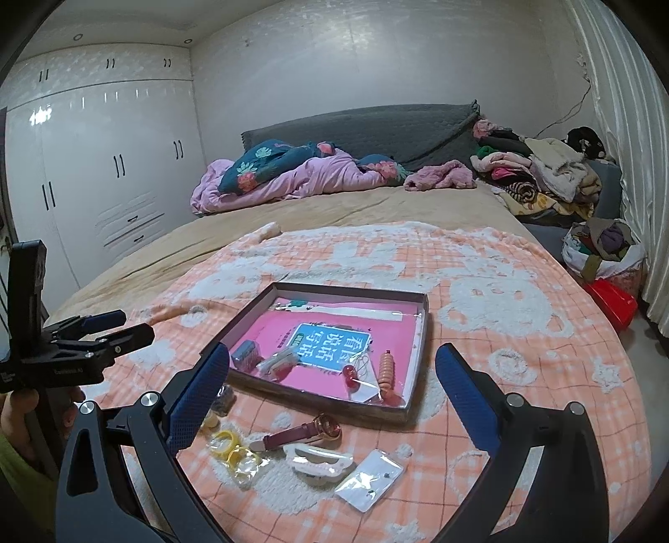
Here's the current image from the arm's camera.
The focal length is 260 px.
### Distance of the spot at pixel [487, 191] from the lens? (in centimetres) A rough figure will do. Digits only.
122

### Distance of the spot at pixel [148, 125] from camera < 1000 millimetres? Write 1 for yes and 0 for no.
0

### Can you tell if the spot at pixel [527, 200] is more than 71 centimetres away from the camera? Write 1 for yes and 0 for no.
1

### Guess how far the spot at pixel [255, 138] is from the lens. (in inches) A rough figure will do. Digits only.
87

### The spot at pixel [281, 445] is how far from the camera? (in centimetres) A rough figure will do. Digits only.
23

